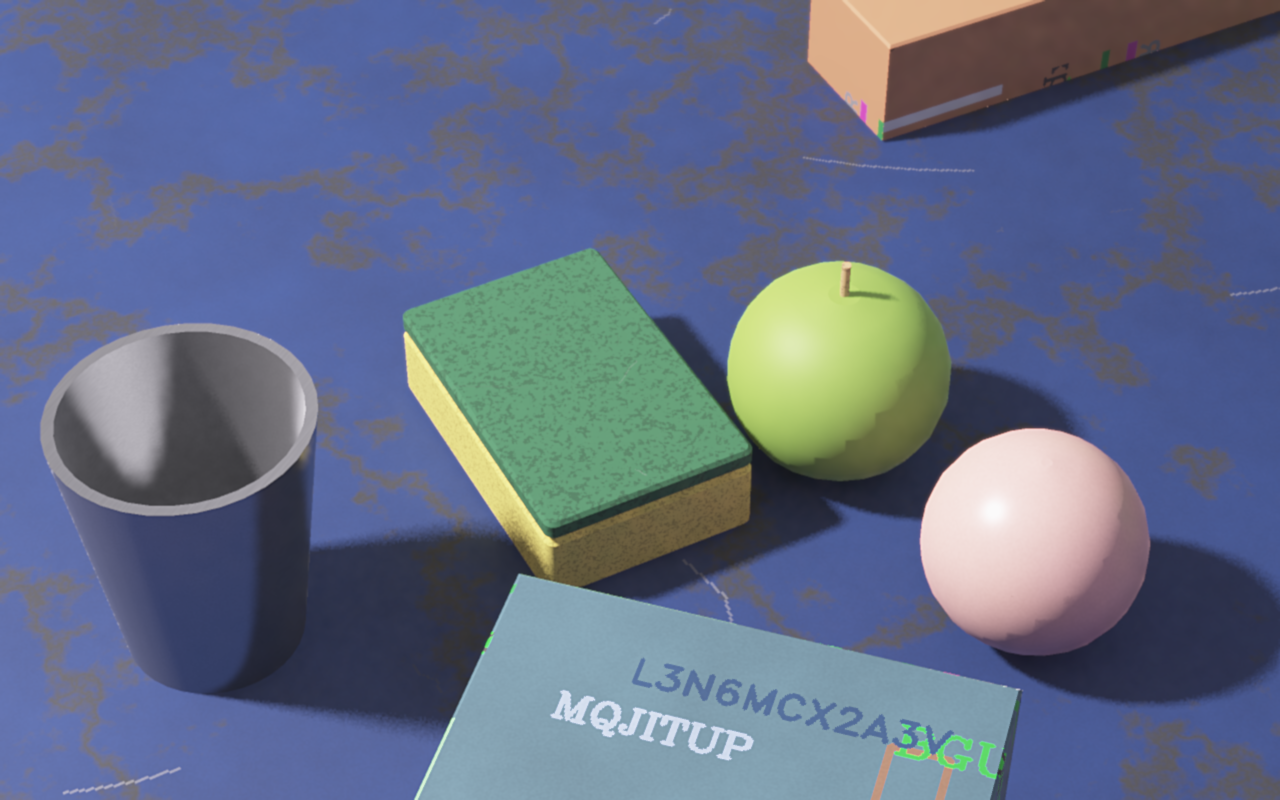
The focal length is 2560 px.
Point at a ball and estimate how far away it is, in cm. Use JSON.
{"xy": [1035, 542], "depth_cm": 61.4}
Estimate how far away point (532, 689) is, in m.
0.54
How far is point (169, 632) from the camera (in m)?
0.62
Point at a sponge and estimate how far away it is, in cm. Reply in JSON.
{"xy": [577, 419], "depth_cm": 67.4}
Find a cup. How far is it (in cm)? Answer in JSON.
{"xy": [185, 445], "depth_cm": 65.0}
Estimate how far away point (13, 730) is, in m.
0.64
